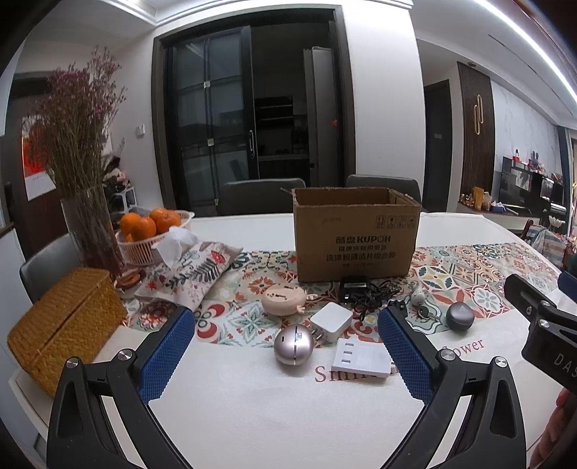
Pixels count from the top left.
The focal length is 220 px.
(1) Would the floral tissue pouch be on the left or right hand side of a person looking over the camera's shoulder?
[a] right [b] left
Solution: [b]
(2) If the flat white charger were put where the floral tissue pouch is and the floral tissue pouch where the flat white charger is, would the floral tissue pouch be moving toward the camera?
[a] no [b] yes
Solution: [b]
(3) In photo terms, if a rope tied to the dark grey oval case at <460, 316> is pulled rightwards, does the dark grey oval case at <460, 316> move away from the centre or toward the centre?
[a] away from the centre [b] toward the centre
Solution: [a]
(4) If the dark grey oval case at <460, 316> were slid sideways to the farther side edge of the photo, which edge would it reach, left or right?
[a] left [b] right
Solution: [a]
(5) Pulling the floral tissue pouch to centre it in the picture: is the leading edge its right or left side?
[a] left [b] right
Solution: [b]
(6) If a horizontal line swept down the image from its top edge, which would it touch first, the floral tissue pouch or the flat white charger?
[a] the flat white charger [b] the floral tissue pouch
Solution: [b]
